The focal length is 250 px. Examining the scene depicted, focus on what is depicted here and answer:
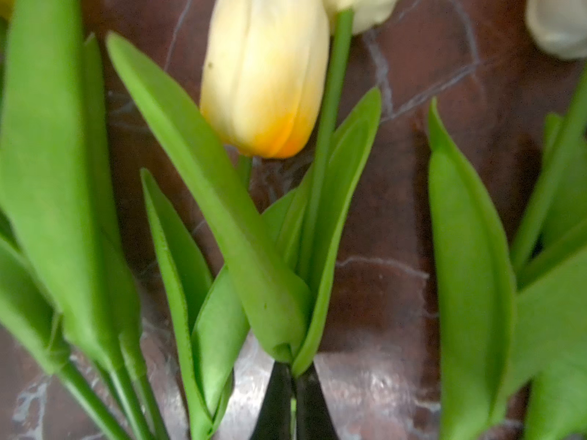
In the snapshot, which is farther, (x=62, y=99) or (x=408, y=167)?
(x=408, y=167)

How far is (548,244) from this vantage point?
0.079m

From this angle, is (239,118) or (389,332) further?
(389,332)

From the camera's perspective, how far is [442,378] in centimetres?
8.8

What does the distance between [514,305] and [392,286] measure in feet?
0.115

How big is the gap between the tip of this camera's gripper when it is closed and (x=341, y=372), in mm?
25

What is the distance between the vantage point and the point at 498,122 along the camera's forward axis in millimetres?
85

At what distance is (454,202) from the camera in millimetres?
77

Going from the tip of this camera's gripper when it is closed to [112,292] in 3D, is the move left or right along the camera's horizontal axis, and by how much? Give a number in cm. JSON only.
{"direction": "left", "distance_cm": 6.0}

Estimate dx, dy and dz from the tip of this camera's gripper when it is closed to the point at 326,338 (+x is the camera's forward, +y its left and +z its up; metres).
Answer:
(0.007, -0.016, 0.006)

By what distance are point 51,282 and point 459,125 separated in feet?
0.459

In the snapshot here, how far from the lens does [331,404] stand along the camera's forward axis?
104 mm

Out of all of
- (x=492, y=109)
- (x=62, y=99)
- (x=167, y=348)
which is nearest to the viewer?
(x=62, y=99)

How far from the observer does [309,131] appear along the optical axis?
75 mm

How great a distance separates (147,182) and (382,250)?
9.4 cm

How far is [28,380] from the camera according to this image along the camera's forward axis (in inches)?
4.76

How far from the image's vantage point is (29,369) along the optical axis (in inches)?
4.72

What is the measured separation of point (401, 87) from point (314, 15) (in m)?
0.040

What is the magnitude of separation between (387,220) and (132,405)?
0.116 meters

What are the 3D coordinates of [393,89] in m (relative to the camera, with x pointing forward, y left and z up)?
(0.087, -0.035, 0.043)

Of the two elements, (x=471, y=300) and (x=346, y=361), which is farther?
(x=346, y=361)

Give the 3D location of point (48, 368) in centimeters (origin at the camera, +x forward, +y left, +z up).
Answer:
(7.9, 8.0, -4.5)

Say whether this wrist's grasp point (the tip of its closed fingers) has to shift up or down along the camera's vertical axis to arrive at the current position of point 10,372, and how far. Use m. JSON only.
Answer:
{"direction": "down", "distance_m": 0.021}

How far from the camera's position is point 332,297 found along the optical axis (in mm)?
98

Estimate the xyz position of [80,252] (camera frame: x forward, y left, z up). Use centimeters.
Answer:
(7.3, 6.4, -0.9)

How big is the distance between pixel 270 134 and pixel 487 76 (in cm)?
7.6

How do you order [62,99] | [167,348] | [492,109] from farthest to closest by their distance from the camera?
1. [167,348]
2. [492,109]
3. [62,99]
